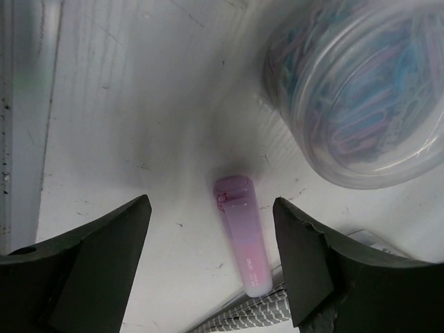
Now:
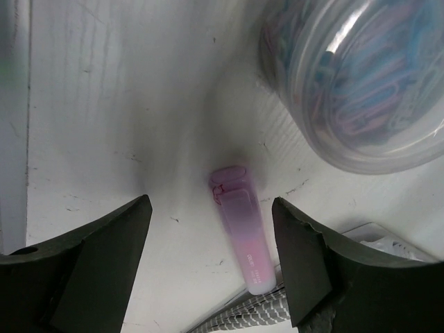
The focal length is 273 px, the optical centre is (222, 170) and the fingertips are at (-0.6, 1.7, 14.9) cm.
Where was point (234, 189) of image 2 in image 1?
[236, 198]
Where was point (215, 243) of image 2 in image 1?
[216, 247]
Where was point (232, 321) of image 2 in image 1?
[229, 322]
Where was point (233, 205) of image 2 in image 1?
[235, 212]
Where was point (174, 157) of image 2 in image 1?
[181, 166]
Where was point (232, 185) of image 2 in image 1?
[235, 194]
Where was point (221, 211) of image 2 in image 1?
[224, 218]
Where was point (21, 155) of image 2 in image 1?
[37, 162]
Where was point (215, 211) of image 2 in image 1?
[218, 217]
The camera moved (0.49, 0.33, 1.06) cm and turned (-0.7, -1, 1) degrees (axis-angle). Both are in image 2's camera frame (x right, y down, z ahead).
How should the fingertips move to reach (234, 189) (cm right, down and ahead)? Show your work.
Same point in image 1: (236, 198)
Lens distortion: small
Without the rotation = (236, 198) rotated by (0.7, 1, -1) degrees = (241, 194)
Parallax in x = 241 - 234 = 7 px, too small to triangulate
Estimated depth ≈ 14.6 cm
Right of the camera = (x - centre x) * depth / focal length = (234 - 222) * 14.6 / 273 = 0.6 cm
Down from the camera = (y - centre y) * depth / focal length = (189 - 170) * 14.6 / 273 = 1.0 cm
From the fingertips = (right, down, depth) - fingertips = (0.6, 1.0, 14.6) - (-0.6, 1.7, 14.9) = (1.2, -0.7, -0.3) cm
Is that point where the fingertips would close? yes
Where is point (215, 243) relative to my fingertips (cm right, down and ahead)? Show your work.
Same point in image 1: (216, 247)
Lens distortion: small
Without the rotation = (216, 247) rotated by (0.7, 1, -1) degrees = (222, 243)
Parallax in x = 222 - 215 = 7 px, too small to triangulate
Estimated depth ≈ 18.9 cm
Right of the camera = (x - centre x) * depth / focal length = (215 - 222) * 18.9 / 273 = -0.5 cm
Down from the camera = (y - centre y) * depth / focal length = (243 - 170) * 18.9 / 273 = 5.1 cm
From the fingertips = (right, down, depth) - fingertips = (-0.5, 5.1, 18.9) - (-0.6, 1.7, 14.9) = (0.1, 3.4, 4.0) cm
Is that point where the fingertips would close? no
